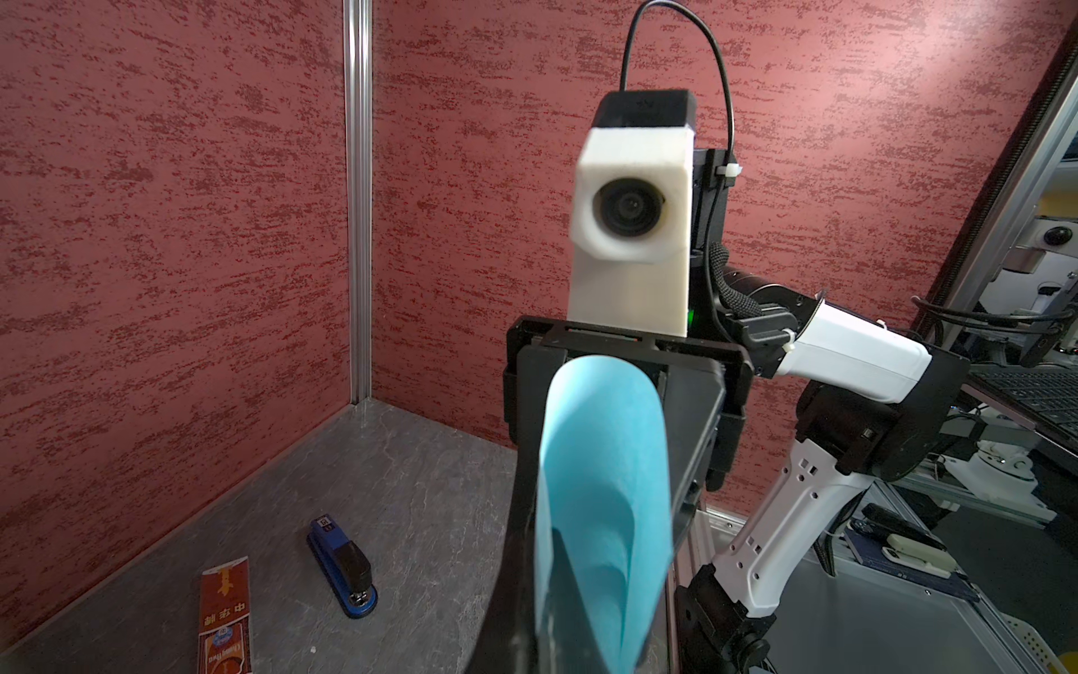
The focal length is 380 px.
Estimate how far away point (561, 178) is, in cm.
67.9
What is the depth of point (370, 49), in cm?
69.8
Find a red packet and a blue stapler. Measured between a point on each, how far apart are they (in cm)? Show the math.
Red packet: pixel (226, 591), depth ≈ 48.1 cm
Blue stapler: pixel (346, 567), depth ≈ 49.9 cm
Offset across the image ≈ 14.5 cm
Depth offset = 49.9 − 48.1 = 1.8 cm
Total distance = √(offset across the image² + depth offset²) = √(14.5² + 1.8²) = 14.6 cm
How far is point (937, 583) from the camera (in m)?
0.695
